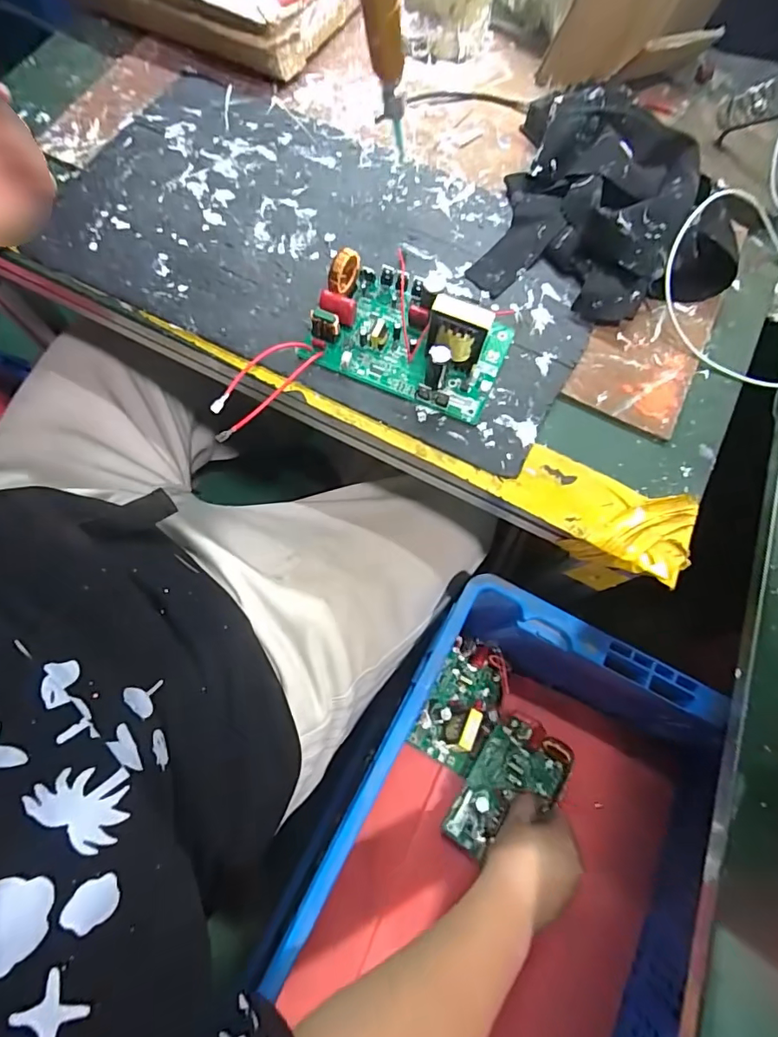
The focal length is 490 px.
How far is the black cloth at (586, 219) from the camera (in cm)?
40.1
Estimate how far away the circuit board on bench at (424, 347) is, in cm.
36.8
